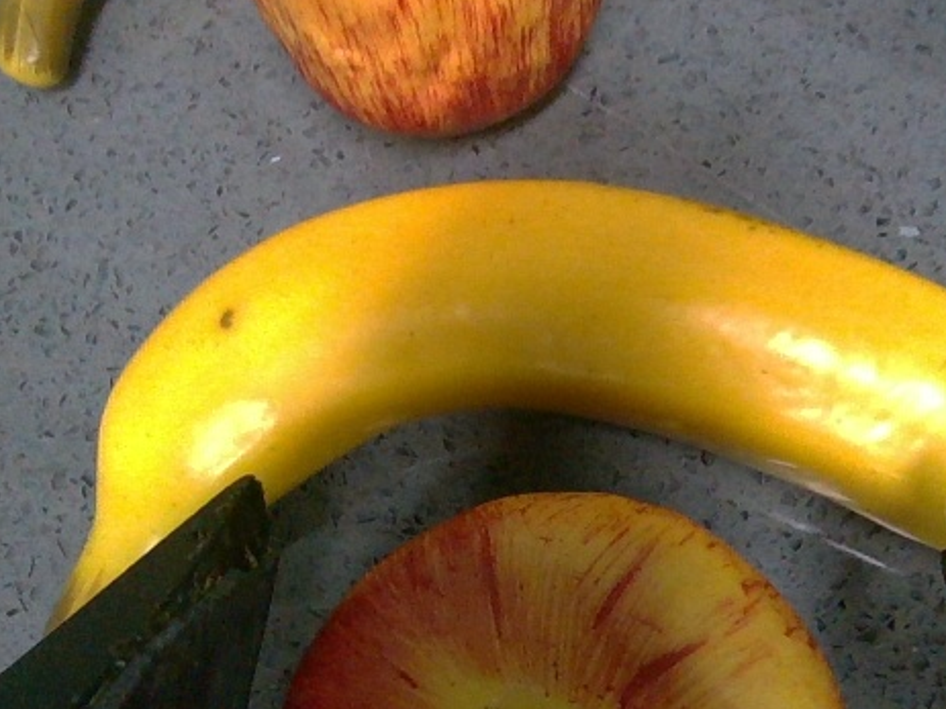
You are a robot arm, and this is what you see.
Question: After a horizontal flip of the picture, which one should I tell a viewer is the rightmost, the apple @ x=552, y=640 or the banana @ x=726, y=332?
Answer: The apple

Question: If a sheet slid horizontally across the camera's lens and covered the banana @ x=726, y=332 before the apple @ x=552, y=640, which side did it come in from, right or left?
Answer: Right

Question: To drag a selection box from the center of the banana @ x=726, y=332 to the center of the apple @ x=552, y=640 in top-origin pixel coordinates, would the y displacement be negative or positive?
Answer: Positive

